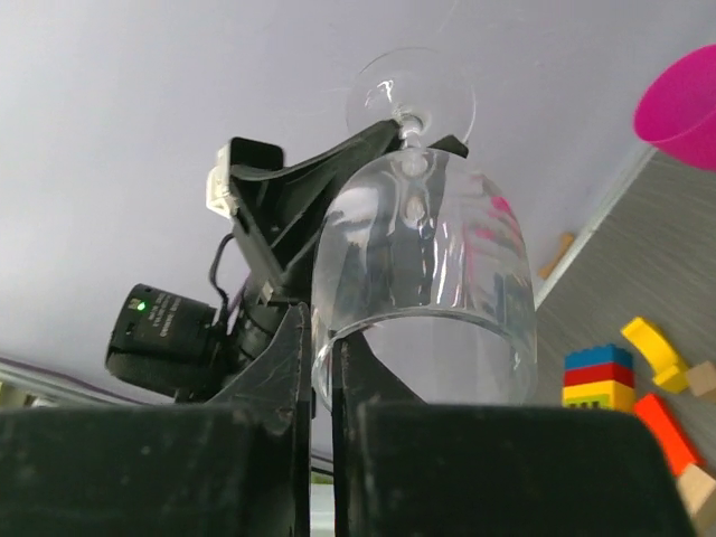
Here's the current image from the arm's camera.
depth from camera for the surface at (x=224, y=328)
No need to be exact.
Approximately 30 cm
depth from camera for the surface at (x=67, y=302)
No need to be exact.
Approximately 68 cm
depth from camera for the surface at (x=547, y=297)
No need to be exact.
Approximately 69 cm
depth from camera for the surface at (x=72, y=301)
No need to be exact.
Approximately 68 cm
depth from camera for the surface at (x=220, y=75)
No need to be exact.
Approximately 58 cm
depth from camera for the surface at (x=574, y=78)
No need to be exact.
Approximately 65 cm
